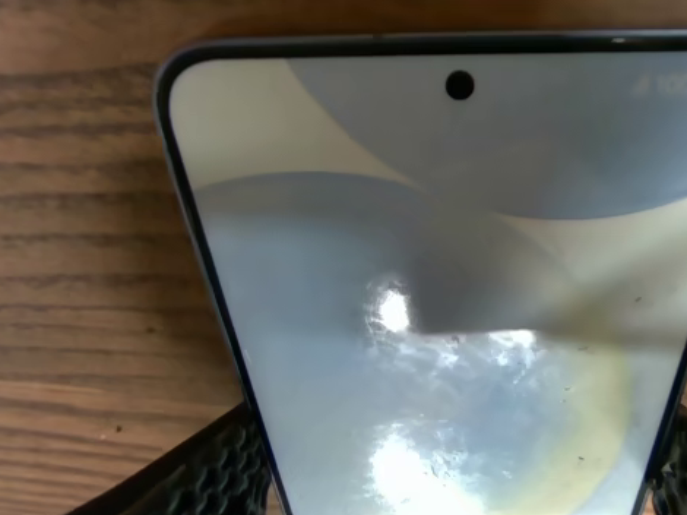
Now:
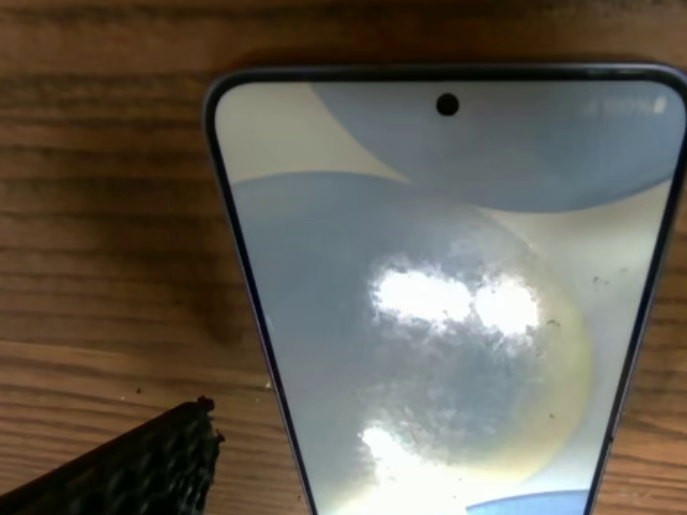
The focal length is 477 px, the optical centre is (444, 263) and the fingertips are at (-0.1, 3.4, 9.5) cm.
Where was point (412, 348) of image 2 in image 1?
[417, 383]
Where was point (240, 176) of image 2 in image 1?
[207, 178]
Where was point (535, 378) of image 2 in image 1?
[562, 415]
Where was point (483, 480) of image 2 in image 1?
out of view
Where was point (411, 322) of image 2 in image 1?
[415, 352]
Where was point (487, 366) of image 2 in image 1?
[505, 402]
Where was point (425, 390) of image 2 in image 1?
[432, 430]
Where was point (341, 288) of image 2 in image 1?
[329, 313]
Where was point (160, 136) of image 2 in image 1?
[112, 143]
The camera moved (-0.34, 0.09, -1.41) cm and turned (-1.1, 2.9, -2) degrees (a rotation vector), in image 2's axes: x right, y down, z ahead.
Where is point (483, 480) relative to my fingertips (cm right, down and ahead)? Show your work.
Same point in image 1: out of view, so can't triangulate
Depth by eye ≈ 11.8 cm
Right of the camera = (x - centre x) * depth / focal length = (483 - 444) * 11.8 / 477 = 1.0 cm
Down from the camera = (y - centre y) * depth / focal length = (480 - 263) * 11.8 / 477 = 5.4 cm
From the fingertips = (right, down, depth) - fingertips = (1.0, 5.4, 11.8) - (-0.1, 3.4, 9.5) = (1.1, 2.0, 2.3) cm
Would closing now pinch that exact spot? no
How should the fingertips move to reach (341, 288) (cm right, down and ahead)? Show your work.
Same point in image 1: (329, 313)
Lens distortion: small
With the camera's turn undone = (329, 313) rotated by (1.1, -2.9, 2) degrees = (302, 300)
Parallax in x = 302 - 341 = -39 px
Pixels from centre = 302 - 444 = -142 px
Depth = (focal length * move right - pixels from centre * move ahead) / parallax = (477 * (-0.34) - (-142) * (-1.41)) / (-39) = (-162.18 - 200.22) / (-39) = -362.4 / (-39) = 9.3 cm
Right of the camera = (x - centre x) * depth / focal length = (341 - 444) * 9.3 / 477 = -2.0 cm
Down from the camera = (y - centre y) * depth / focal length = (288 - 263) * 9.3 / 477 = 0.5 cm
From the fingertips = (right, down, depth) - fingertips = (-2.0, 0.5, 9.3) - (-0.1, 3.4, 9.5) = (-1.9, -2.9, -0.2) cm
Would closing now pinch that exact spot? no
